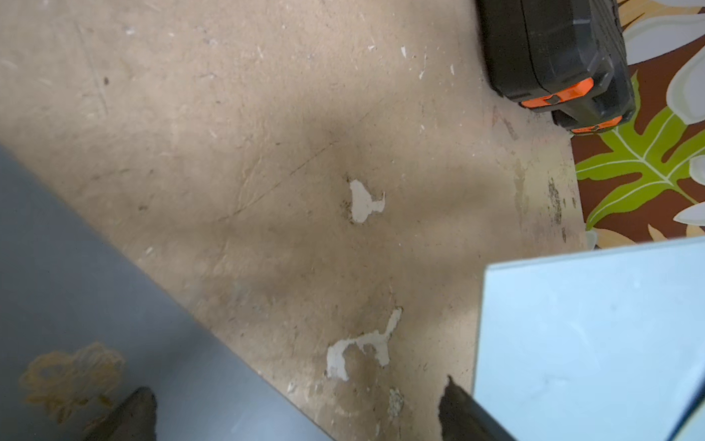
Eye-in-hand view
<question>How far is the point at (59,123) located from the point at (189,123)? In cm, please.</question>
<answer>~4 cm</answer>
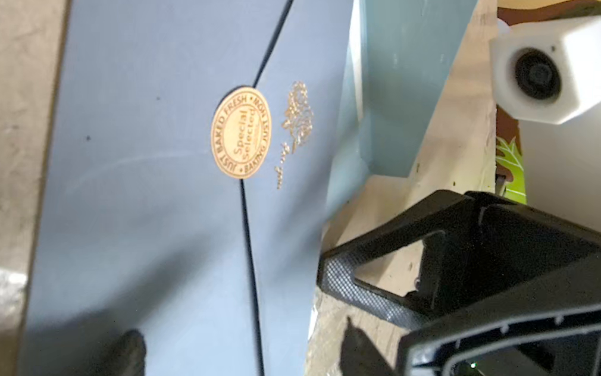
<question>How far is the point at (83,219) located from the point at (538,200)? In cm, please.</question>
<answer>~19 cm</answer>
